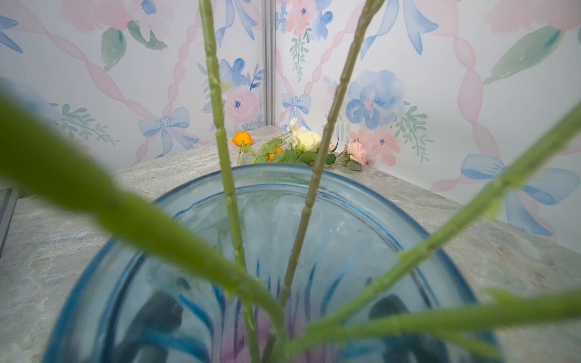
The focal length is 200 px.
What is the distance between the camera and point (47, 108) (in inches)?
17.57

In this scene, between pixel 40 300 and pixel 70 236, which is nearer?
pixel 40 300

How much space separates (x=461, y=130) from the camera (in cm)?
41.6

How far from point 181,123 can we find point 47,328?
20.59 inches

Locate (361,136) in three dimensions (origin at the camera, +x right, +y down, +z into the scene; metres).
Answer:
(0.248, -0.119, 0.581)

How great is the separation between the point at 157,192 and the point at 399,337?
1.604ft

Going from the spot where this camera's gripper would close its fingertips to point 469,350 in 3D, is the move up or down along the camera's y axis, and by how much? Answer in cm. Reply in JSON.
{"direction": "down", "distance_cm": 6.8}

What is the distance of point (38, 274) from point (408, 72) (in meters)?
0.751

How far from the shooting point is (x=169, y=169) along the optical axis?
1.753 feet

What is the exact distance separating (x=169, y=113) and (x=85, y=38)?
22.0cm

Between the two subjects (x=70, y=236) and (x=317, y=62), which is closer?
(x=70, y=236)

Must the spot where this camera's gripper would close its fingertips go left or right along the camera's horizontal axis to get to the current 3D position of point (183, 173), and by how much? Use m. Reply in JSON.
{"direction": "left", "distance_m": 0.232}

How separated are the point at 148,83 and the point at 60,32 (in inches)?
6.65

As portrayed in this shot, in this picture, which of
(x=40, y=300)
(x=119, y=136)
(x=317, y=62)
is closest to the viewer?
(x=40, y=300)

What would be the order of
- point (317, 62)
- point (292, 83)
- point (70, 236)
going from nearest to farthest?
point (70, 236), point (317, 62), point (292, 83)

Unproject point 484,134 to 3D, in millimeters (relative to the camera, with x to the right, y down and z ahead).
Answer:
(406, -84, 393)

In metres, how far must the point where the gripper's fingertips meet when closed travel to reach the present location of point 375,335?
0.099

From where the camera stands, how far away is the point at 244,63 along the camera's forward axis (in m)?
0.701

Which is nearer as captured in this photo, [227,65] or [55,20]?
[55,20]

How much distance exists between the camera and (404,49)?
1.463 ft

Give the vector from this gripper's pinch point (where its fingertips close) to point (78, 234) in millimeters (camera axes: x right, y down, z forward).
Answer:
(-342, 37, 262)

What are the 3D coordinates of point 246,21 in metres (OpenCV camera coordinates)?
(-0.089, -0.480, 0.651)

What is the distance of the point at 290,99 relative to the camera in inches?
29.28

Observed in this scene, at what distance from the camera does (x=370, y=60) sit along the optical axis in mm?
505

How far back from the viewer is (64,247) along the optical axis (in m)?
0.332

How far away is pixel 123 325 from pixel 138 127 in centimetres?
57.2

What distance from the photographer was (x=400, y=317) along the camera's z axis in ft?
0.241
